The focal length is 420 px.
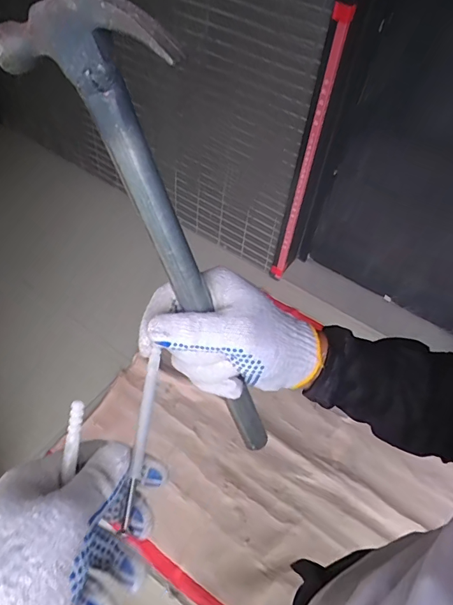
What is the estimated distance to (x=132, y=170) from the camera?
254 millimetres

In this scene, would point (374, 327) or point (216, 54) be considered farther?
point (374, 327)

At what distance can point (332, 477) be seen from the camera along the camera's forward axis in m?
1.455

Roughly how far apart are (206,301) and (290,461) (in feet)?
4.282

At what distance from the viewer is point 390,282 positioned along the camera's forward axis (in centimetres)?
173.0

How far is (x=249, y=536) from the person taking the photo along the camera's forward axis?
135.6 centimetres

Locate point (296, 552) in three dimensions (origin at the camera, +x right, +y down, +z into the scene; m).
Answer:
(0.218, 0.769, 1.340)

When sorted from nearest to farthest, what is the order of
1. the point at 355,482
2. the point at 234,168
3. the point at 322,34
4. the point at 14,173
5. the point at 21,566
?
the point at 21,566 < the point at 322,34 < the point at 355,482 < the point at 234,168 < the point at 14,173

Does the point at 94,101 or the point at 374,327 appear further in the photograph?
the point at 374,327

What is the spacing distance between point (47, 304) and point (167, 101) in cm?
116.1

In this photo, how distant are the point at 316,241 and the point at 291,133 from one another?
1.750 ft

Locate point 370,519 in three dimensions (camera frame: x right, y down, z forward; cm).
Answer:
(46.5, 69.5, 138.6)

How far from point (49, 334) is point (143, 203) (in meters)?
2.146

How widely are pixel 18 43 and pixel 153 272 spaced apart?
83.63 inches

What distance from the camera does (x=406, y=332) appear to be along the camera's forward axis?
1.854m

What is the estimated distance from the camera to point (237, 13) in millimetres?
1359

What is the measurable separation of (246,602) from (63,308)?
59.93 inches

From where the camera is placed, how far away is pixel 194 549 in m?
1.324

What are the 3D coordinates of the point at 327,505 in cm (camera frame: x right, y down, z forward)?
(33.4, 66.1, 141.4)

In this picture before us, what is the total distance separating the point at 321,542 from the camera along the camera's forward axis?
1.353 meters

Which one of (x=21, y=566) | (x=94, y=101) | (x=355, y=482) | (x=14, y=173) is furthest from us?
(x=14, y=173)

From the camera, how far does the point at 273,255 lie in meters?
1.905

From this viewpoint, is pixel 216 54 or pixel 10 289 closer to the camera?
pixel 216 54
